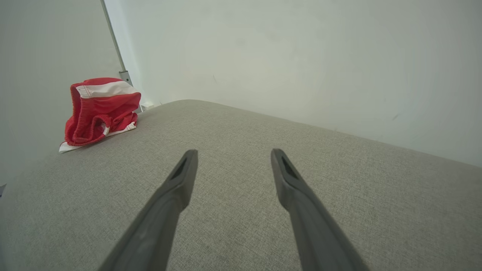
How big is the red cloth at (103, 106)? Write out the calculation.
Actual size ~ 12.3 cm
Endpoints: (99, 140), (107, 78)
Apparent size = sqrt((107 - 99)**2 + (140 - 78)**2) = 63 px
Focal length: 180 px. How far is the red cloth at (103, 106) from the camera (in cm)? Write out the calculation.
Distance = focal length * actual size / apparent size = 180 * 12.3 / 63 = 35.1 cm
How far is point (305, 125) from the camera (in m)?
0.371
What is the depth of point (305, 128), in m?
0.357
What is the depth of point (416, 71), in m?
0.345
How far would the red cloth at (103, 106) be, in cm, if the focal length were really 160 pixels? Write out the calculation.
Distance = focal length * actual size / apparent size = 160 * 12.3 / 63 = 31.2 cm
